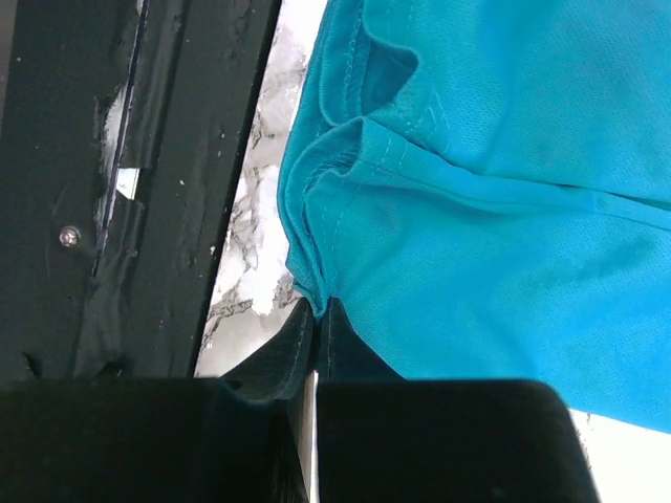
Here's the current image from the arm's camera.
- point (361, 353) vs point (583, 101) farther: Point (583, 101)
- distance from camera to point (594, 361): 19.0 cm
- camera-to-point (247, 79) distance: 19.6 cm
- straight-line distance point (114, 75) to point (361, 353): 19.0 cm
